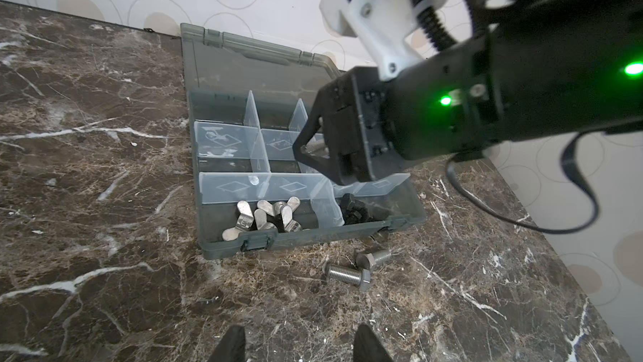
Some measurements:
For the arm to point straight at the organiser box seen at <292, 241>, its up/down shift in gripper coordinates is 65 millimetres down.
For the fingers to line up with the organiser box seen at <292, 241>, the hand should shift 6 millimetres left.
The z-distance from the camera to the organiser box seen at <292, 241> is 261 millimetres.
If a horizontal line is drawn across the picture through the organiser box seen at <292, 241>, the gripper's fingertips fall below it.
